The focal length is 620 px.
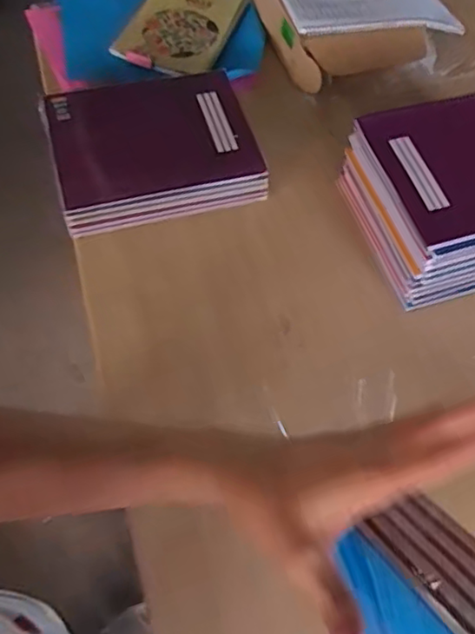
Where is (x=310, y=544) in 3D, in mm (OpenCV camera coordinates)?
(36, 109, 309)

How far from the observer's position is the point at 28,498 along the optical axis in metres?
0.373

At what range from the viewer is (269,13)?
38.51 inches

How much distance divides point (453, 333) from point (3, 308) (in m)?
1.770

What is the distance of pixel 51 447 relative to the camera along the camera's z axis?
370mm

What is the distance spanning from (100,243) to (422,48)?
0.586 metres

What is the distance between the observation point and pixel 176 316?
750 mm

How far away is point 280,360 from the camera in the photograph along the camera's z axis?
724 millimetres

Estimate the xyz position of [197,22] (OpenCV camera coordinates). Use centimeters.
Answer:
(-6.9, -50.4, 102.6)

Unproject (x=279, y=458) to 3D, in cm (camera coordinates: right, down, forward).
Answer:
(2.2, 7.4, 33.7)

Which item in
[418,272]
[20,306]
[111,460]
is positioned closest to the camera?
[111,460]

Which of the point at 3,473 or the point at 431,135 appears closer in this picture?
the point at 3,473

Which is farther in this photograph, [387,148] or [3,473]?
[387,148]

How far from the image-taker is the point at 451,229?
2.204ft

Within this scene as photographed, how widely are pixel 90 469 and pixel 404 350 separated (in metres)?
0.479

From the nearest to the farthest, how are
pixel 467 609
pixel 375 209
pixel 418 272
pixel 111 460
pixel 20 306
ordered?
1. pixel 467 609
2. pixel 111 460
3. pixel 418 272
4. pixel 375 209
5. pixel 20 306

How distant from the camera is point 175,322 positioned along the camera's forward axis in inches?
29.39

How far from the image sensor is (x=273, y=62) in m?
0.971

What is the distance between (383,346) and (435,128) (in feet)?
0.926

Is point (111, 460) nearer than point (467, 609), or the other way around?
point (467, 609)

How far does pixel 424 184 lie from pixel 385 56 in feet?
1.085

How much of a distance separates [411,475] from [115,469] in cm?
16.2

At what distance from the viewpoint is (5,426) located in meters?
0.386
